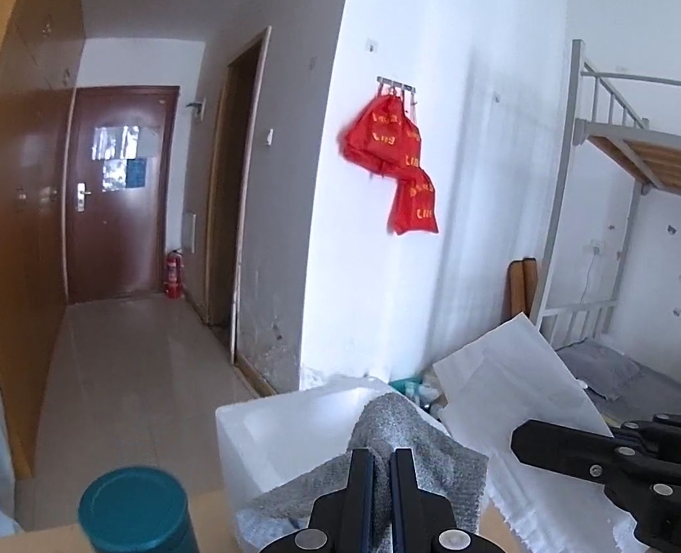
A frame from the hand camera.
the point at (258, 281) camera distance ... 201 centimetres
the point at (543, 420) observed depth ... 14 centimetres
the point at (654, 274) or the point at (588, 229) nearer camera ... The point at (654, 274)
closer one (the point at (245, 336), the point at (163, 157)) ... The point at (245, 336)
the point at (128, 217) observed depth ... 341 centimetres
